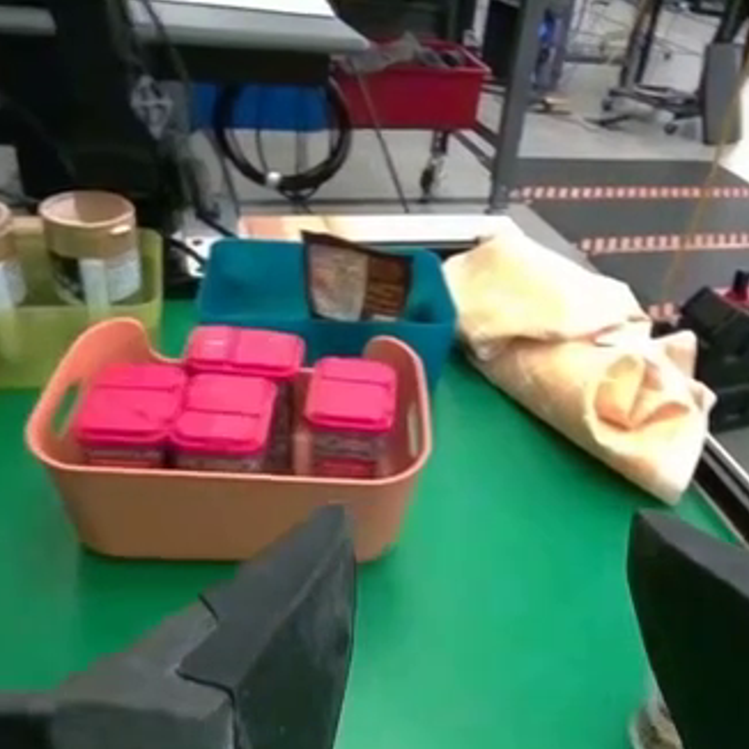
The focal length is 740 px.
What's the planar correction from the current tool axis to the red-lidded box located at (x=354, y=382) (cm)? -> The in-plane displacement from the gripper axis to the red-lidded box located at (x=354, y=382) amounts to 5.5cm to the left and 8.1cm down.
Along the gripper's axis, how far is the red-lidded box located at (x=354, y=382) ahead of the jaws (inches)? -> The along-axis distance from the fingertips to the red-lidded box located at (x=354, y=382) works out to 12.3in.
